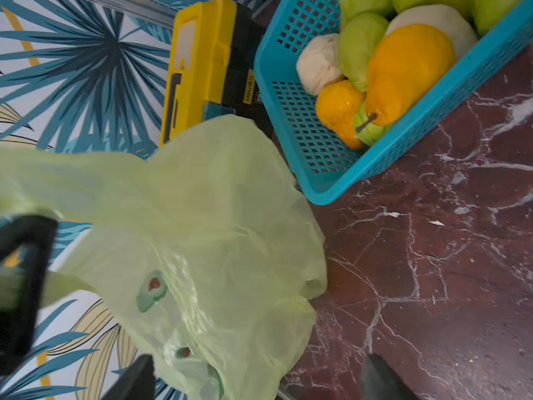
Prompt: left or right for the basket at (328, 167)
Response: right

